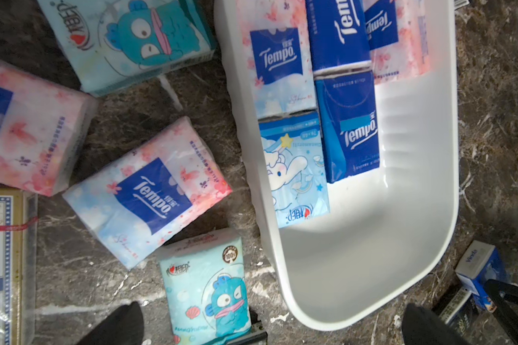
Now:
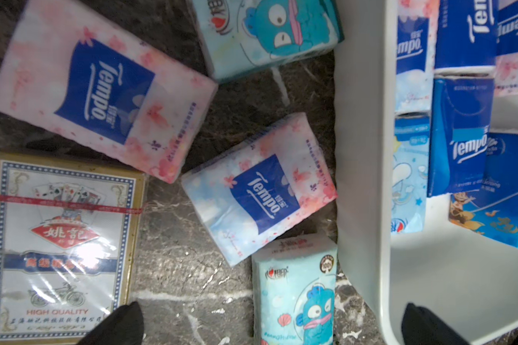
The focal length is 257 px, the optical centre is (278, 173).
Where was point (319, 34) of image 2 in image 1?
[188, 43]
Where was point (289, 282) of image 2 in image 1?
[192, 276]
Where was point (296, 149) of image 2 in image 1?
[181, 150]
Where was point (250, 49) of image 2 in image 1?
[117, 62]
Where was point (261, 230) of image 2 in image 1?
[154, 231]
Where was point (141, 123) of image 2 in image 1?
[4, 141]
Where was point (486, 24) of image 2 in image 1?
[353, 26]
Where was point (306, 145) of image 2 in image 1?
[190, 146]
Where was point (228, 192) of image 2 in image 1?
[113, 198]
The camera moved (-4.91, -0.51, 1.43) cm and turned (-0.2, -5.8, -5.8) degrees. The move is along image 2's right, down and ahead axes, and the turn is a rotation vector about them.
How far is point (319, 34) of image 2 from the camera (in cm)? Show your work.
Match in image 1: (188, 43)
Lens distortion: small, but non-square pixels can throw off triangulation
Depth ≈ 13.2 cm
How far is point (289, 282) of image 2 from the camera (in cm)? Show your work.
Match in image 1: (192, 276)
Lens distortion: small, but non-square pixels can throw off triangulation
Depth ≈ 15.1 cm
